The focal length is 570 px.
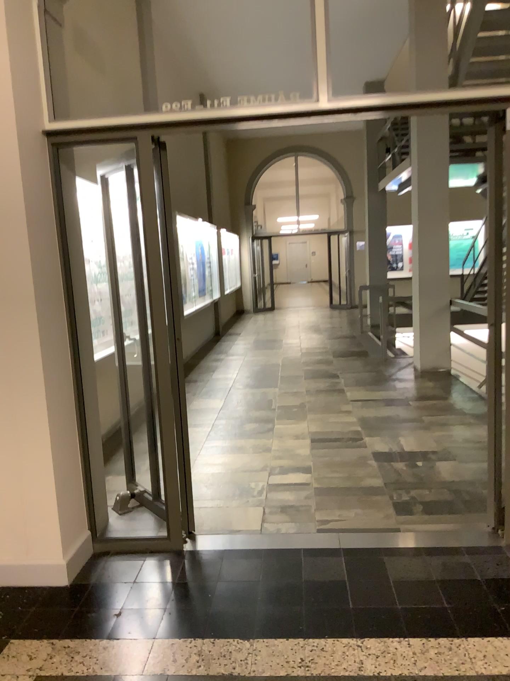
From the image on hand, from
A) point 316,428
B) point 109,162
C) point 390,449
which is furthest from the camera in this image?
point 316,428

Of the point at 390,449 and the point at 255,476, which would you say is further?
the point at 390,449

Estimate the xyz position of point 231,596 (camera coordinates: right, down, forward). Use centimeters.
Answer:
(-10, 116, 251)

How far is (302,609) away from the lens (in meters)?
2.39

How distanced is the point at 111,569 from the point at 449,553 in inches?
65.0

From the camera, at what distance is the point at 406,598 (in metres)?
2.42

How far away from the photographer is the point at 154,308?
2.87 m

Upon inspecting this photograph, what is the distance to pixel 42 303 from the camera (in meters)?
2.62

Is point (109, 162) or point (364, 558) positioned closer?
point (364, 558)

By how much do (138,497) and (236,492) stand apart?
2.04 ft

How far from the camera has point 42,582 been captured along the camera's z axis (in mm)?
2668

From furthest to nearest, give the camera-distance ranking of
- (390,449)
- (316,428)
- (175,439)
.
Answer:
(316,428), (390,449), (175,439)

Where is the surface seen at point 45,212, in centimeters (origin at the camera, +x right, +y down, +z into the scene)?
(-98, -57, 267)

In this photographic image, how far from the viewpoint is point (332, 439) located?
14.9 feet

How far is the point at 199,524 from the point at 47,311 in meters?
1.47

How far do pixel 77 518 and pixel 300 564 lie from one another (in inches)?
44.6

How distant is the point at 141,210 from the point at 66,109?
618 millimetres

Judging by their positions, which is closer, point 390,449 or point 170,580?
point 170,580

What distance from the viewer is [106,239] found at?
3369mm

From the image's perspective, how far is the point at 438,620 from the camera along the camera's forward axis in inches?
89.6

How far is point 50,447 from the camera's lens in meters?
2.62

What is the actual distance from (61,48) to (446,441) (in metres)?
3.61

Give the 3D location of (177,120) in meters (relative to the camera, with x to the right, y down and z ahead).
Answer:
(-0.35, -0.99, 2.63)
